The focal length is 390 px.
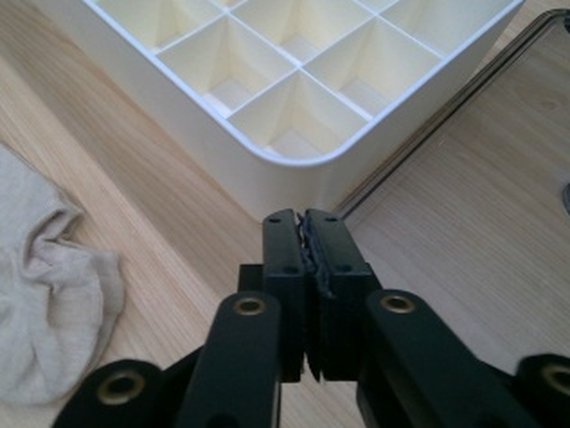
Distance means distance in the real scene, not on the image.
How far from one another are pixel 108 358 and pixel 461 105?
10.23 inches

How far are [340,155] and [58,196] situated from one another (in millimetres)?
166

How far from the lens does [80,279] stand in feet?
0.65

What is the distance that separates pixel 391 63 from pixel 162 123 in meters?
0.14

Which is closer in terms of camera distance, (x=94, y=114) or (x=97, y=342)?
(x=97, y=342)

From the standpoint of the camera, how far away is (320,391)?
18.4cm

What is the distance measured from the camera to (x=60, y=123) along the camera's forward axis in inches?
9.41

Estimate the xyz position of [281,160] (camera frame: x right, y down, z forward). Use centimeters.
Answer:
(-0.1, -1.9, 14.2)

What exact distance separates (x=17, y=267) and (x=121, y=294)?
0.06m

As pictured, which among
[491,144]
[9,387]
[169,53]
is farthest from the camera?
[491,144]

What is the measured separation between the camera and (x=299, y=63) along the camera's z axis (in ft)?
0.67

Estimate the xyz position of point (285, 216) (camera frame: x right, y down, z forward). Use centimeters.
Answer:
(0.0, 0.1, 9.0)

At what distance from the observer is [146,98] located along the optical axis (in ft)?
0.70

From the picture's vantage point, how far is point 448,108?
0.26 metres

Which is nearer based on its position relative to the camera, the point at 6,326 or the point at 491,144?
the point at 6,326

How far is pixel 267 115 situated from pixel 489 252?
0.14 metres

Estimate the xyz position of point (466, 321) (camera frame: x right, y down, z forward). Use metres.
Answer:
(0.092, 0.054, 0.203)

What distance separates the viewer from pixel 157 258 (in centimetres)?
20.5

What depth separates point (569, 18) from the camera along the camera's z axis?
311mm

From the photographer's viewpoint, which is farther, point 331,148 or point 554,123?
point 554,123

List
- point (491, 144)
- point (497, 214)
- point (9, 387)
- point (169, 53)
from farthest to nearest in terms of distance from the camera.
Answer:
point (491, 144), point (497, 214), point (169, 53), point (9, 387)

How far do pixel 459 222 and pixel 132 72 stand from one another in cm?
19.6

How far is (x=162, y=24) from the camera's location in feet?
0.85
